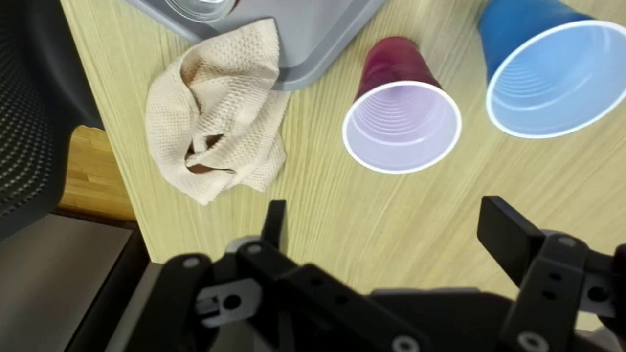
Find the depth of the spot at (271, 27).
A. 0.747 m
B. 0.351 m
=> B
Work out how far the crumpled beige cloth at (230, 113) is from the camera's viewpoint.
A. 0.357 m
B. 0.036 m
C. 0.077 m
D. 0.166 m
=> A
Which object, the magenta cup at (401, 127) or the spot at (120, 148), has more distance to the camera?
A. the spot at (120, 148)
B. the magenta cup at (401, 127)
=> A
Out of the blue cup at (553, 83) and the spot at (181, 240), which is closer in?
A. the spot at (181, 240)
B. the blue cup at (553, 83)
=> B
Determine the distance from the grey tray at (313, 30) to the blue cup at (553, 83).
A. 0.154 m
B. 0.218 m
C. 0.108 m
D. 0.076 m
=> B
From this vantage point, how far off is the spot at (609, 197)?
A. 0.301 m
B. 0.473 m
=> B
